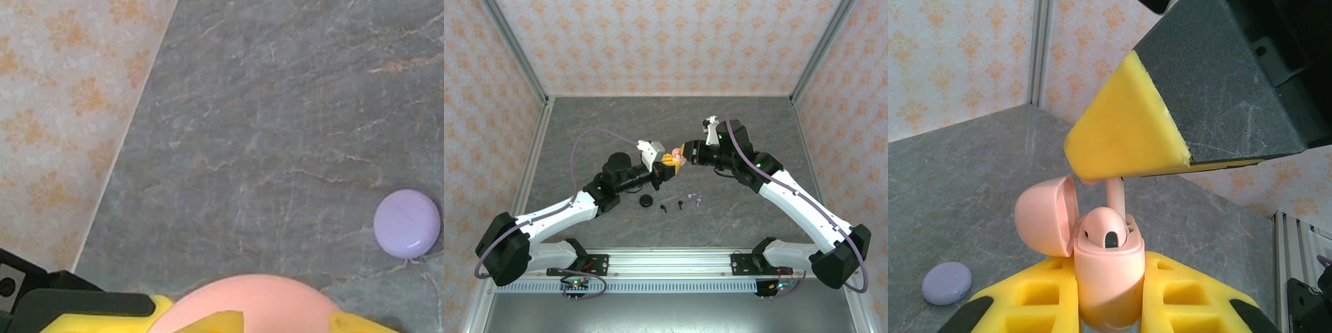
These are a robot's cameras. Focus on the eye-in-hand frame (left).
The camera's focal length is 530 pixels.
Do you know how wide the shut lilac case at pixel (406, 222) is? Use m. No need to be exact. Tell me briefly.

0.05 m or so.

